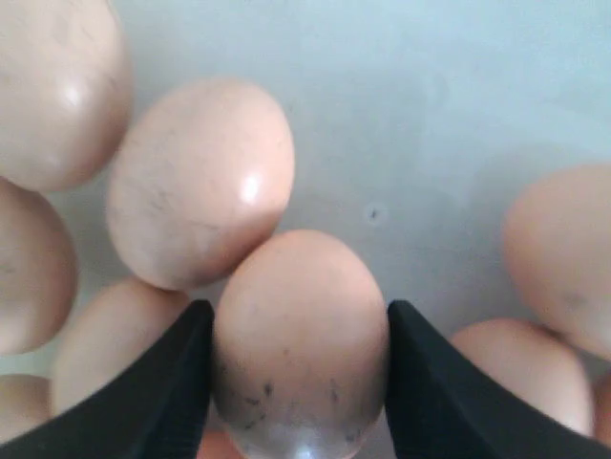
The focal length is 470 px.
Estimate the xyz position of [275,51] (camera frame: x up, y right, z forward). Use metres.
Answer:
(0.048, -0.009, 0.143)

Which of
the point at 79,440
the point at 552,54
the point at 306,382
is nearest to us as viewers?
the point at 79,440

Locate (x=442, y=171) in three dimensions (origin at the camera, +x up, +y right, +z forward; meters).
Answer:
(0.012, 0.042, 0.142)

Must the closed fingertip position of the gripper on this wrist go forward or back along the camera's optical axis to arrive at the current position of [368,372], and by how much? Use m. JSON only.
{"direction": "back", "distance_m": 0.026}

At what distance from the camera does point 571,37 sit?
130mm

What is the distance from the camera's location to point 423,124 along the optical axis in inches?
5.52

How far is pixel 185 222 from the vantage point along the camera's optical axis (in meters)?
0.103

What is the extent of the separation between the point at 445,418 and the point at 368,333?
2.2cm

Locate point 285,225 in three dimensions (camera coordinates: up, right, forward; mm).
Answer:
(-5, -6, 152)

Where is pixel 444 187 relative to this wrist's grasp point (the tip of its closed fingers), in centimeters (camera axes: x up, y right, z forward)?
(3.9, 4.3, 2.3)

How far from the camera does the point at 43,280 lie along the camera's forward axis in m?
0.124

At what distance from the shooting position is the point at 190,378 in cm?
9.4

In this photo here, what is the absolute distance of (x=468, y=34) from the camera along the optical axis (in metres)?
0.134

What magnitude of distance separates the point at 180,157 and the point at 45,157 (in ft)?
0.099

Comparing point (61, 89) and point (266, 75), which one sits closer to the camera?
point (61, 89)

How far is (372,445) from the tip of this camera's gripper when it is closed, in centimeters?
6.5

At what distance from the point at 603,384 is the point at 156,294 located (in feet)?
0.398

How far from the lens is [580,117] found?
0.133 meters

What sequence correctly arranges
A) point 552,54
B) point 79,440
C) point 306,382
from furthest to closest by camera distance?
point 552,54 > point 306,382 > point 79,440

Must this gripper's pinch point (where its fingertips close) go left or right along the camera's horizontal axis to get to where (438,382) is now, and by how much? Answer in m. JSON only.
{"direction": "right", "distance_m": 0.024}

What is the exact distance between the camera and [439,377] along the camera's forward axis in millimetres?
83

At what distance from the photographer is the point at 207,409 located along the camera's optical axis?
4.28 inches

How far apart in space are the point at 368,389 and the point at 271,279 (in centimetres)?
2.9

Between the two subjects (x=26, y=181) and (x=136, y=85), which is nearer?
(x=26, y=181)

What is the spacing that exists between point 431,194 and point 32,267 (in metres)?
0.112

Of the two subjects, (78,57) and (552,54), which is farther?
(552,54)

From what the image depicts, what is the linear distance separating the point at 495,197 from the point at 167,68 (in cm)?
10.9
